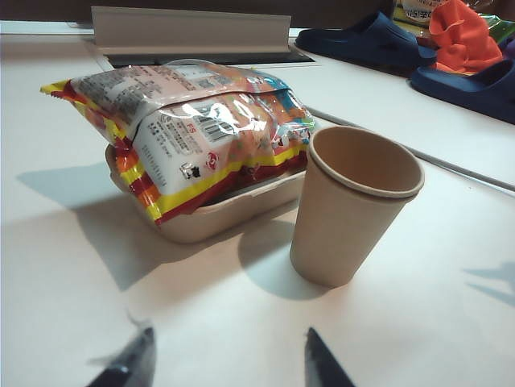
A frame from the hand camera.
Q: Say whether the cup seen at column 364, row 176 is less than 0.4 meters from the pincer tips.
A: yes
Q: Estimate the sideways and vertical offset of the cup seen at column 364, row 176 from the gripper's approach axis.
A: 0.082 meters to the right / 0.041 meters down
